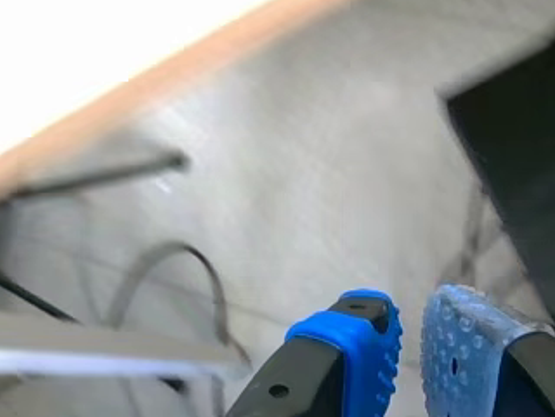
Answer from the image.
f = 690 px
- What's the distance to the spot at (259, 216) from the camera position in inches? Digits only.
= 39.5
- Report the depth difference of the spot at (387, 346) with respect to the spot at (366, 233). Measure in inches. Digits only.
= -32.6
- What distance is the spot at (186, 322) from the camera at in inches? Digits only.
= 39.4
